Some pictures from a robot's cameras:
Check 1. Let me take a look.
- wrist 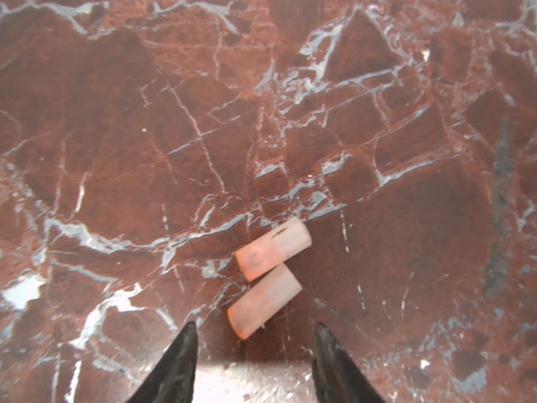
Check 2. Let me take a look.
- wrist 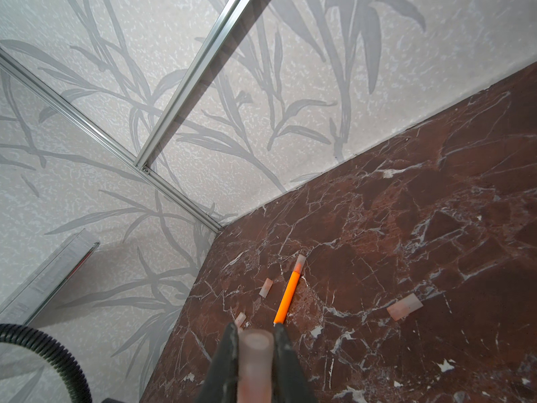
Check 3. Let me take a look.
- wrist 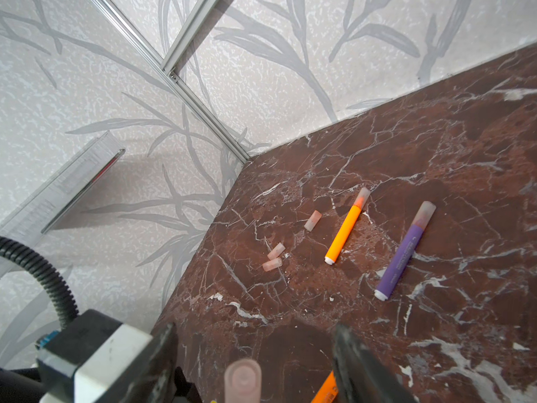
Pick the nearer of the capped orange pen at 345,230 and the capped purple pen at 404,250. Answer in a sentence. The capped orange pen at 345,230 and the capped purple pen at 404,250 differ in depth, and the closer of them is the capped purple pen.
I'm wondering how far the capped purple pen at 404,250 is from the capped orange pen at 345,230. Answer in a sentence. A straight line from the capped orange pen at 345,230 to the capped purple pen at 404,250 would be 9.0cm long.
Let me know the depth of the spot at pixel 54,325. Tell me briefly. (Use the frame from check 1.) The depth of the spot at pixel 54,325 is 10.7cm.
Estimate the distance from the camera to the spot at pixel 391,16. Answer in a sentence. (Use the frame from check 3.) The distance from the camera to the spot at pixel 391,16 is 44.0cm.
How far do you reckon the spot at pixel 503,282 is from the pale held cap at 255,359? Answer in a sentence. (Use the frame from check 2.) Taking depth into account, the spot at pixel 503,282 and the pale held cap at 255,359 are 29.5cm apart.
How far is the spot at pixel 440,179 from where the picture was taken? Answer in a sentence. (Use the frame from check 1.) Judging by eye, the spot at pixel 440,179 is 13.2cm from the camera.
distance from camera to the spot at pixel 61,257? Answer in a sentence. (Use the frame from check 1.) The distance between the lens and the spot at pixel 61,257 is 11.1cm.
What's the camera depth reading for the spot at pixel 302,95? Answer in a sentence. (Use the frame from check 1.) From the lens, the spot at pixel 302,95 is about 13.1cm away.
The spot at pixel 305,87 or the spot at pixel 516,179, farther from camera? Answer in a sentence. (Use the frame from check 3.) Between the spot at pixel 305,87 and the spot at pixel 516,179, the object deeper in the scene is the spot at pixel 305,87.
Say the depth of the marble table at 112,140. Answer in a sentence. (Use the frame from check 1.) The camera is separated from the marble table at 112,140 by 12.0cm.
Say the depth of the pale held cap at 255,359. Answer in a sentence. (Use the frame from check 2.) Seen from the camera, the pale held cap at 255,359 lies at a depth of 7.1cm.
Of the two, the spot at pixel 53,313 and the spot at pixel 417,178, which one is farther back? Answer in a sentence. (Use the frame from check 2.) Depth comparison of the spot at pixel 53,313 and the spot at pixel 417,178: the farther is the spot at pixel 53,313.
